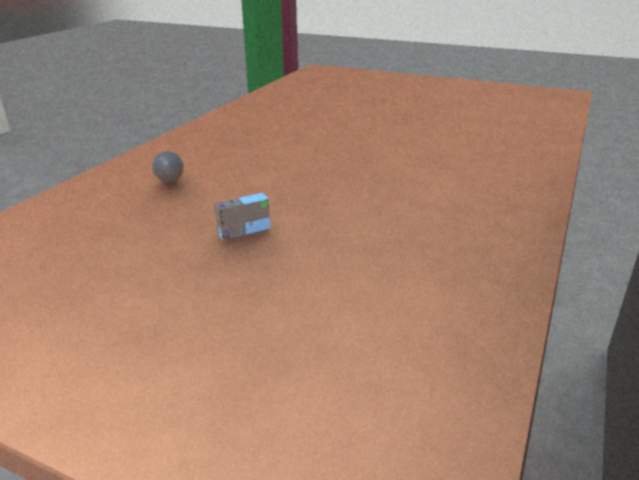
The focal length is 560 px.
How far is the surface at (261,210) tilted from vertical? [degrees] 0°.
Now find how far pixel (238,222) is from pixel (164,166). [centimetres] 17.9 cm.
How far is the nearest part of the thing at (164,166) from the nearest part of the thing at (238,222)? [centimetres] 15.4 cm.
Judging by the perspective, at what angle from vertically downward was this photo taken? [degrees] 60°.
